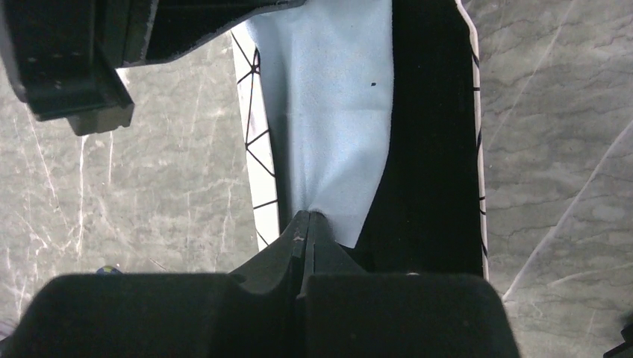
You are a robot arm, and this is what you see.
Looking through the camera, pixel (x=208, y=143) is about 196 mm away.
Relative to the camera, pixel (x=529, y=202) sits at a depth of 140 mm.
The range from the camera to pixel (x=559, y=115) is 128 mm.
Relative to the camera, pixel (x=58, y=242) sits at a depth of 283 mm.
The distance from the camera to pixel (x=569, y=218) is 135 mm.
